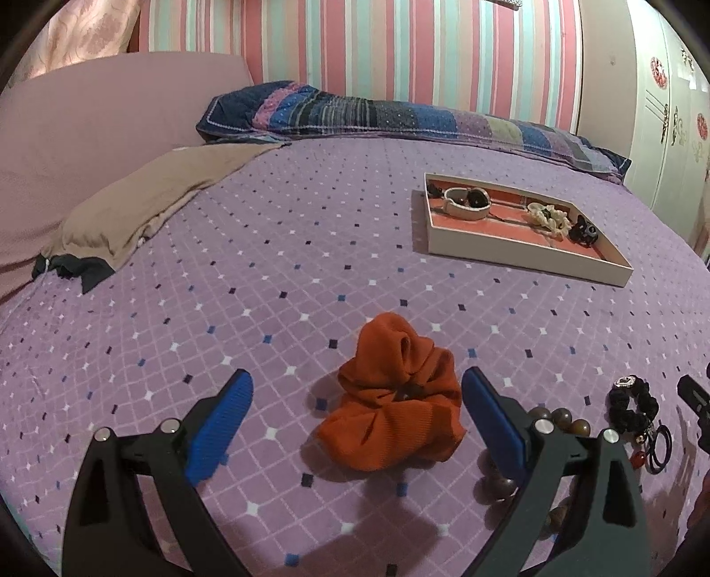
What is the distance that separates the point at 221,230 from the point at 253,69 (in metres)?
1.685

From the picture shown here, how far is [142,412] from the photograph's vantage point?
0.143 metres

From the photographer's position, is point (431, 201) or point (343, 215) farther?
point (431, 201)

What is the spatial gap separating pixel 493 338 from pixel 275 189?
1.486ft

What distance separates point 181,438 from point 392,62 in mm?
1855

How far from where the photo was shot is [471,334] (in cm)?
21.2

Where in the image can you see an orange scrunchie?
(395, 396)

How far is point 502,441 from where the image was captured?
71 millimetres

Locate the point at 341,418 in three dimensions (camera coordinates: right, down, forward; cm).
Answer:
(-0.7, 6.5, 12.8)

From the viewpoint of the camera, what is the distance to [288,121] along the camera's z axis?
96.1cm

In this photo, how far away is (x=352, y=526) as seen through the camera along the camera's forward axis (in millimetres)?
106

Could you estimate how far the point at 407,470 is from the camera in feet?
0.432

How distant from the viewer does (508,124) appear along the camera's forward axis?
3.028ft

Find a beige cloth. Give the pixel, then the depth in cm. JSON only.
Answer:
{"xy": [151, 195], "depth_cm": 42.9}

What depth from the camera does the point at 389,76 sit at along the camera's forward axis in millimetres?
1279

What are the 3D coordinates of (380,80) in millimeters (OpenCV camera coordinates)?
(153, -1284, 1302)

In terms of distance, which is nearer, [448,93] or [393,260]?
[393,260]

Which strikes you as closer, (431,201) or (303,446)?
(303,446)

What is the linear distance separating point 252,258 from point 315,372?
17.4cm

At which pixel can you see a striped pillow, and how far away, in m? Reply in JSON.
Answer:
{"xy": [399, 120], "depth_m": 0.935}
